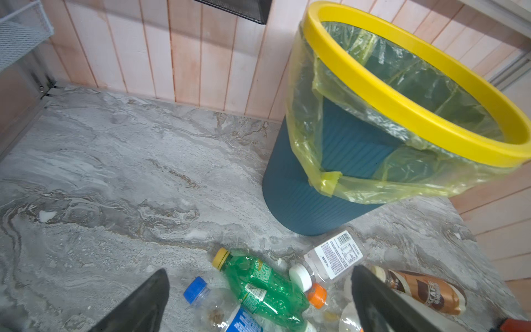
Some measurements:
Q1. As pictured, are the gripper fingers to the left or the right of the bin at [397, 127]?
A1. Left.

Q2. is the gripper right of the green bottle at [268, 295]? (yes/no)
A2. No.

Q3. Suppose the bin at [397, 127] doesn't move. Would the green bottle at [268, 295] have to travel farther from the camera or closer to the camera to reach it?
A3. Closer.

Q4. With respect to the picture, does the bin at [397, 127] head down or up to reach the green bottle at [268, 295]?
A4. Down.

